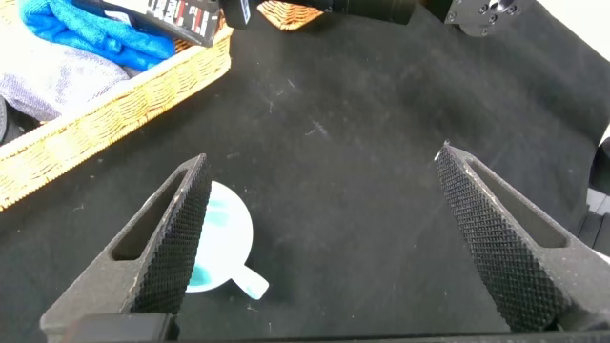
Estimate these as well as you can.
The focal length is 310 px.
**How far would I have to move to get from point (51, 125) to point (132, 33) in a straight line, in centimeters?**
11.3 centimeters

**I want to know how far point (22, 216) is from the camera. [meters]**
0.269 meters

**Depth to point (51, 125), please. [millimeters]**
242 millimeters

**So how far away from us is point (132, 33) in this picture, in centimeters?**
29.1 centimeters

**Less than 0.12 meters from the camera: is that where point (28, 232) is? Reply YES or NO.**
NO

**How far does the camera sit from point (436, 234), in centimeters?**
36.5 centimeters

